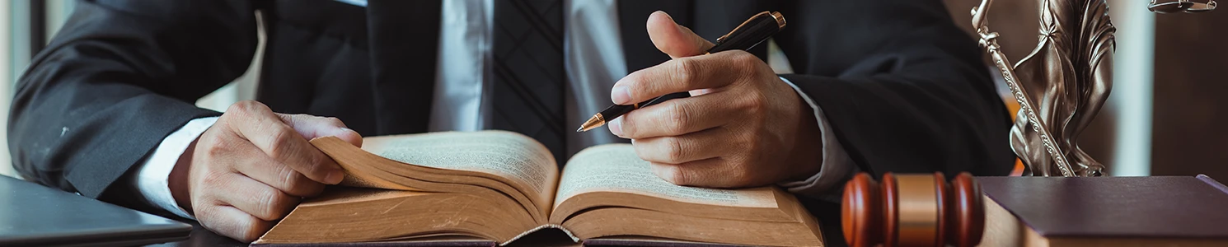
camera depth of the black pen at x=724, y=43:
606 millimetres
pixel x=367, y=210 z distance from camera:
506 millimetres
pixel x=486, y=207 depth (from camera):
514 millimetres
viewer distance to pixel x=1056, y=48:
520 millimetres
pixel x=367, y=210–the black pen at x=724, y=43 distance:
215 millimetres
measured depth of pixel x=1047, y=150:
531 millimetres
